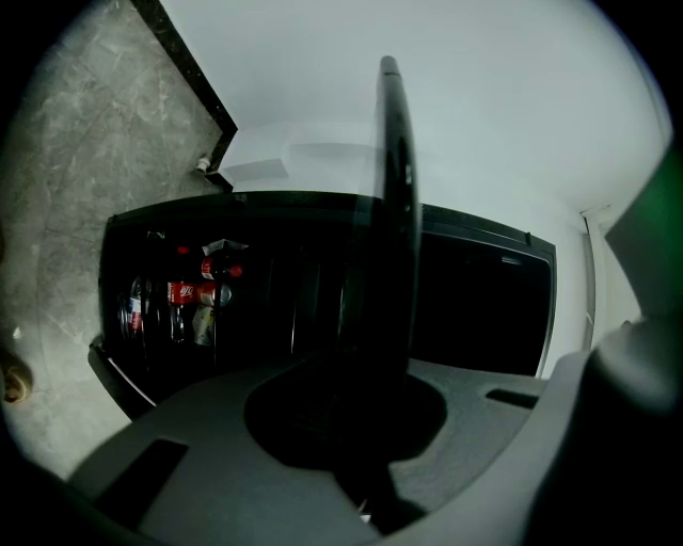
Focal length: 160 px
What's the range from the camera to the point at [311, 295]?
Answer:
426 mm
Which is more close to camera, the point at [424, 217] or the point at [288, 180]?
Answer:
The point at [424, 217]
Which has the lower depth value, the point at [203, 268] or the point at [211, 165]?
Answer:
The point at [203, 268]
